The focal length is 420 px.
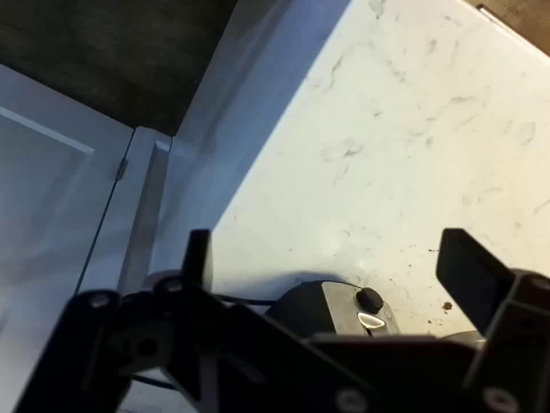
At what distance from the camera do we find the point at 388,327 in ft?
1.51

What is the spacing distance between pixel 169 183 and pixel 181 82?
1.257ft

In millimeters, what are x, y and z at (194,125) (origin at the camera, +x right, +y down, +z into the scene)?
(-198, -199, 1022)

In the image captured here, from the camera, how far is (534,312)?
0.10m

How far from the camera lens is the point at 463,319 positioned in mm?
556

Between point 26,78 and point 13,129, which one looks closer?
point 13,129

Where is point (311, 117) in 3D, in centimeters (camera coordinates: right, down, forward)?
(3.2, -7.8, 37.3)

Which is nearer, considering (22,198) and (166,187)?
(22,198)

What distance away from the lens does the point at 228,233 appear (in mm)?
434

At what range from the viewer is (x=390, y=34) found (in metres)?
0.34

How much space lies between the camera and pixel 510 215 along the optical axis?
1.530 ft

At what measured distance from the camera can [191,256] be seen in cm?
13.3

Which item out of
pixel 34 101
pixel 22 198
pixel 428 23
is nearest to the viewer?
pixel 428 23

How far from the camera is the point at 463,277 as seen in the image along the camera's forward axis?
0.15m

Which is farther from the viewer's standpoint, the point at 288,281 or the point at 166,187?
the point at 166,187

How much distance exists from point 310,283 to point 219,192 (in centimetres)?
14.4

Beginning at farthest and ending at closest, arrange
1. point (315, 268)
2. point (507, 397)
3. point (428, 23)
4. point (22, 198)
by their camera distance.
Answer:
point (22, 198) > point (315, 268) > point (428, 23) > point (507, 397)

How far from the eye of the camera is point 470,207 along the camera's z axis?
454mm

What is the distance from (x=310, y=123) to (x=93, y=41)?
3.345 feet

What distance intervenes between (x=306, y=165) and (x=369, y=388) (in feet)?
1.09

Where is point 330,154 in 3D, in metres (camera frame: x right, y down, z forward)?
(0.052, -0.049, 0.396)

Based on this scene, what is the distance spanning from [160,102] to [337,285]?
3.289 feet

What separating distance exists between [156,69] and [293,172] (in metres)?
0.96
